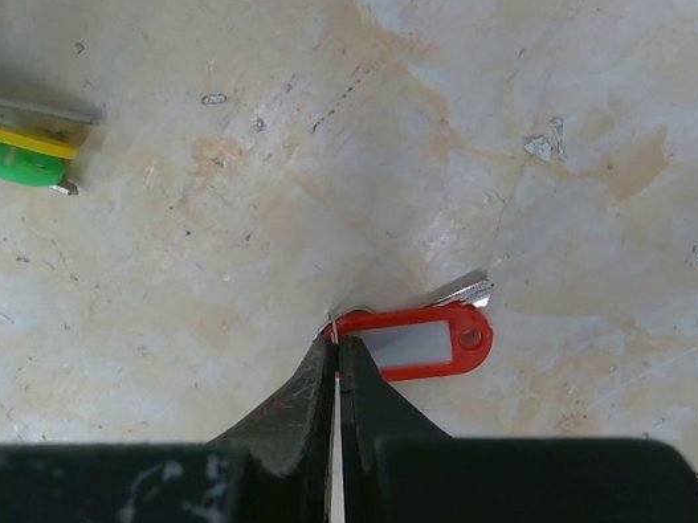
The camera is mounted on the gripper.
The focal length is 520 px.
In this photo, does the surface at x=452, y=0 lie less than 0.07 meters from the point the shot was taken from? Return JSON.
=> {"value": false}
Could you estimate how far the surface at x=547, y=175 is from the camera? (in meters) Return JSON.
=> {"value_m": 0.140}
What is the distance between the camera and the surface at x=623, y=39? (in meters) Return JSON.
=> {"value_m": 0.130}
